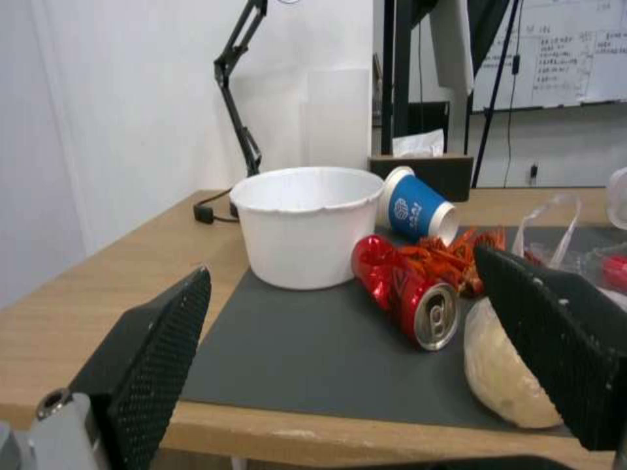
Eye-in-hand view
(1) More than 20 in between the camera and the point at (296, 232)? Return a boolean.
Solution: false
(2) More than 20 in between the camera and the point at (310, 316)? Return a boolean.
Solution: false
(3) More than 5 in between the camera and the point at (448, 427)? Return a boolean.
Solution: true
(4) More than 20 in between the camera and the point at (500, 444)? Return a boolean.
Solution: false
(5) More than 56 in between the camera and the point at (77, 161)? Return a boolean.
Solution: false
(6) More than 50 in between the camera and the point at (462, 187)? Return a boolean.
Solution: false
